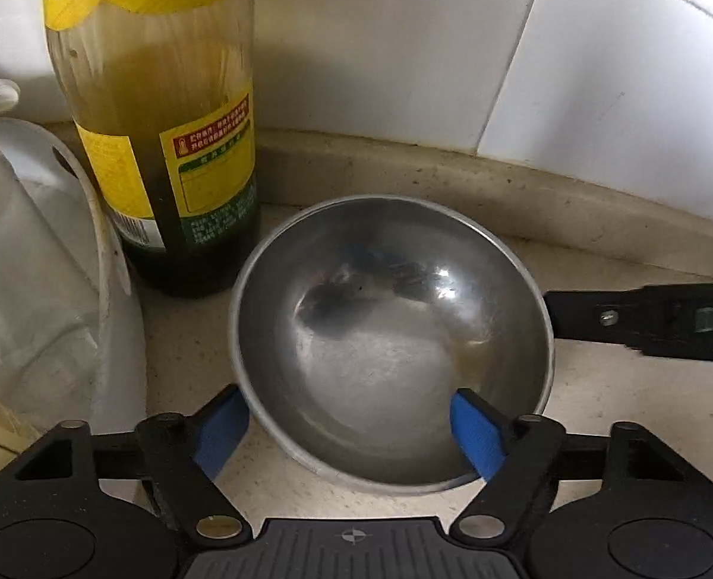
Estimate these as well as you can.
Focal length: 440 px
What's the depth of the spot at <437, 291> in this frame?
0.166 m
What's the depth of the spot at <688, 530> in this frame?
0.049 m
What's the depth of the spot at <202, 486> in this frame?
0.071 m
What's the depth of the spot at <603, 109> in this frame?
0.188 m
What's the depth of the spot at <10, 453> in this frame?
0.081 m
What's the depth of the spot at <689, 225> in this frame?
0.232 m
